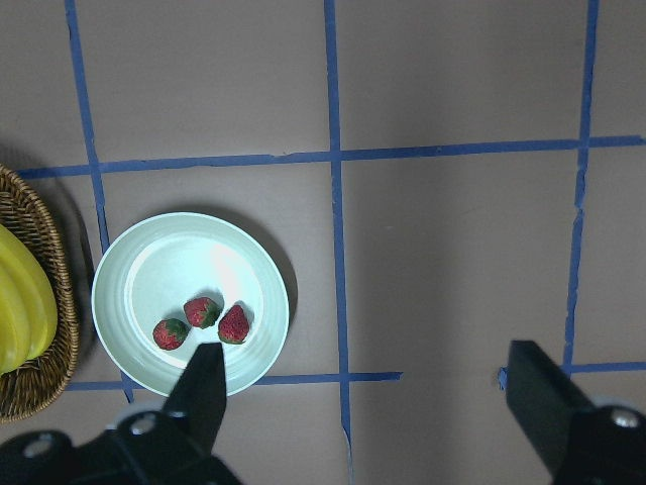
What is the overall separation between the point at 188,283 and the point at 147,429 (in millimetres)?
403

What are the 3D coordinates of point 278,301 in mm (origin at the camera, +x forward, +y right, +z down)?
(484, -55, 63)

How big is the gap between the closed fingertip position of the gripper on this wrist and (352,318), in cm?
33.8

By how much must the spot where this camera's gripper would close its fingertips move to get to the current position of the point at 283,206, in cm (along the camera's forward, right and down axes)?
(30.9, -5.9, -7.2)

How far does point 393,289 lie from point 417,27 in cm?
25.2

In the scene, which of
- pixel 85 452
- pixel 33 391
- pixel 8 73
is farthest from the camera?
pixel 33 391

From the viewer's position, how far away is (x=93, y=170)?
0.464m

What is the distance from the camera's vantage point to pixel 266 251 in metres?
0.479

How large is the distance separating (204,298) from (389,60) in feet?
0.958

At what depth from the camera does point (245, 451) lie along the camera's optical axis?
534mm

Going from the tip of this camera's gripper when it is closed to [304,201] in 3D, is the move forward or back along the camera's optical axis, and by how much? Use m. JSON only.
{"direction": "forward", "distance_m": 0.308}

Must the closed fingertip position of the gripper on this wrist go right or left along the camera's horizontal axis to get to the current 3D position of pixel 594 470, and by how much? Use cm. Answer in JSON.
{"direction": "right", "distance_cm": 3.2}

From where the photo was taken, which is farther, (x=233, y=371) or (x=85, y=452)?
(x=233, y=371)

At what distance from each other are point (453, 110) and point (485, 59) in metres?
0.053

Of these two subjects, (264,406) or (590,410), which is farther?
(264,406)

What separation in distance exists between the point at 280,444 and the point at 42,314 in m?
0.283

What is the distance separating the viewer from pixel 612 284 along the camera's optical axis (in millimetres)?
484

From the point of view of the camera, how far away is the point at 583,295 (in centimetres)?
48.7

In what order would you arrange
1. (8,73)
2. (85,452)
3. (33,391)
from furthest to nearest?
(33,391) → (8,73) → (85,452)

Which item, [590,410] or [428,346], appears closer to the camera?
[590,410]

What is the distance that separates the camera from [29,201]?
1.472ft

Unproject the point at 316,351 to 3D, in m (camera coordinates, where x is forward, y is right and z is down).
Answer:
(0.504, -0.016, 0.118)

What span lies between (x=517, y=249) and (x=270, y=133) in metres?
0.271

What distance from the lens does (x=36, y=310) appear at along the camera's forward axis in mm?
457

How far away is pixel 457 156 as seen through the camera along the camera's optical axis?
0.455m

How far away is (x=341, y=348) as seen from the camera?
503 mm

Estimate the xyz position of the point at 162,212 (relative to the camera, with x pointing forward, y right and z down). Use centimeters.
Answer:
(47.3, -17.0, -2.8)
